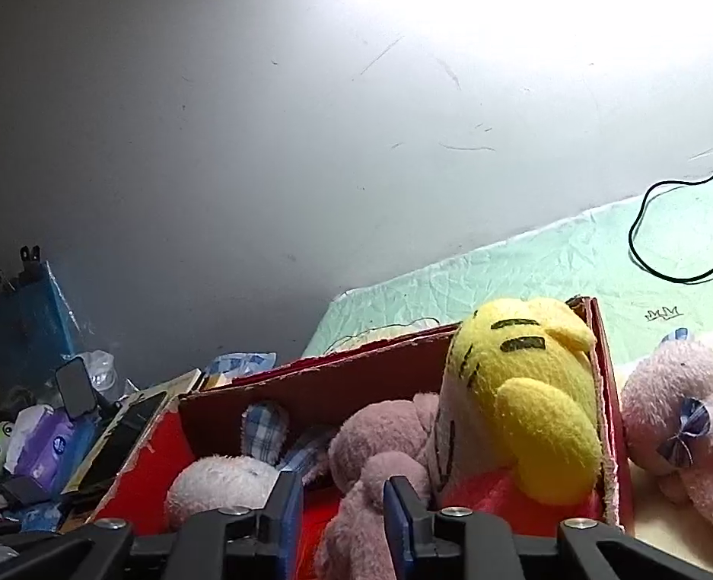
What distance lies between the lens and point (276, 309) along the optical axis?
2.698ft

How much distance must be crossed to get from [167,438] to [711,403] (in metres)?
0.344

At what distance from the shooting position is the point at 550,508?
0.174 m

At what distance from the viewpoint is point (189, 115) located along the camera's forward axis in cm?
71.1

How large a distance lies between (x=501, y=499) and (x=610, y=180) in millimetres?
564

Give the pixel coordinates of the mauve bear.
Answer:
(374, 463)

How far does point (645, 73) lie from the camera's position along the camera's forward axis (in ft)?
1.879

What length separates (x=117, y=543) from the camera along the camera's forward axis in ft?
0.259

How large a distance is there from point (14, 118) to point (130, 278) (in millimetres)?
333

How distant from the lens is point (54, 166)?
784 millimetres

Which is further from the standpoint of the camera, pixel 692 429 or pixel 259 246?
pixel 259 246

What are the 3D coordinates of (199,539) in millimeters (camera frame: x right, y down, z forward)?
(-25, 39, 82)

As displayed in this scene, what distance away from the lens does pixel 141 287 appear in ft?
2.798

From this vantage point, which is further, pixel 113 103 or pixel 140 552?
pixel 113 103

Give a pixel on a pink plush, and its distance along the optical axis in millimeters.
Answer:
(702, 440), 247 millimeters

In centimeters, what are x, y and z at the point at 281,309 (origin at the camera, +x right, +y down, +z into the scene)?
(-10.8, 2.7, 82.1)

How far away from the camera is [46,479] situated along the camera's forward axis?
26.64 inches

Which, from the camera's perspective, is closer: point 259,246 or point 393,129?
point 393,129

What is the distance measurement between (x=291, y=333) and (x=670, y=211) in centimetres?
54.7
